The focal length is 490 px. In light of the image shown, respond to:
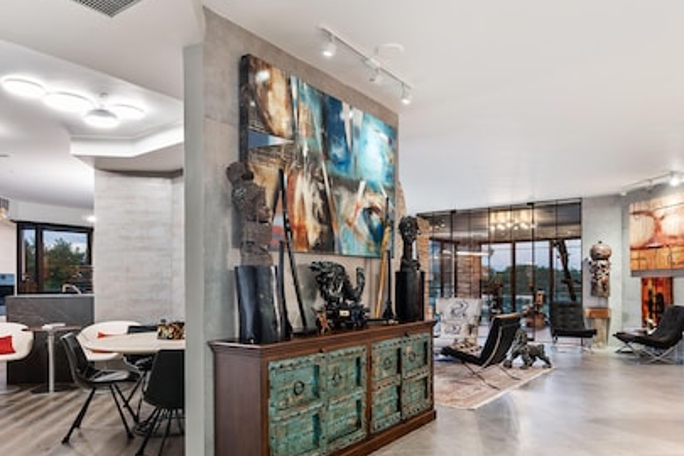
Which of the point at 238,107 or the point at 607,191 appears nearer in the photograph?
the point at 238,107

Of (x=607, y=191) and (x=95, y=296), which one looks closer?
(x=95, y=296)

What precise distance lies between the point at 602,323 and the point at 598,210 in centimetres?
242

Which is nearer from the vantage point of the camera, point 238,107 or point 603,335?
point 238,107

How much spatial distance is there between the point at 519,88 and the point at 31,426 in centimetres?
551

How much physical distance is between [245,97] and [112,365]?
357 centimetres

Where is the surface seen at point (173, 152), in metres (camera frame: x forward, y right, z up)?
(6.38, -2.16, 0.95)

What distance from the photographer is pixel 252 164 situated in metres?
3.43

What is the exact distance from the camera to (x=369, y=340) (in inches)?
148

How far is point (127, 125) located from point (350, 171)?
311 centimetres

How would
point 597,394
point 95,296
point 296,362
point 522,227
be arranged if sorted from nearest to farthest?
point 296,362 < point 597,394 < point 95,296 < point 522,227

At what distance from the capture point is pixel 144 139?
6.31 m

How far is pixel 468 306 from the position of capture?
9.17 meters

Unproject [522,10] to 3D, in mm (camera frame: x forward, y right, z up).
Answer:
(3300, 1171, 1400)

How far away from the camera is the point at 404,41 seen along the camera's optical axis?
12.1 ft

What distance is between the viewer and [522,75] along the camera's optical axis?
4351mm

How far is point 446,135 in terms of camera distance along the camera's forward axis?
20.4 ft

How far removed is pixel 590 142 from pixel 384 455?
4961 millimetres

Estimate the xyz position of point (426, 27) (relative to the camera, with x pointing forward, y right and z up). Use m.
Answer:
(3.50, 0.58, 1.37)

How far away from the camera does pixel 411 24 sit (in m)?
3.46

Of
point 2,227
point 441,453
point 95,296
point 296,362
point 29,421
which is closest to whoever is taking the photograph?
point 296,362

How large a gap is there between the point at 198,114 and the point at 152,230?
4.64m

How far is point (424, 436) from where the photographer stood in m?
4.17
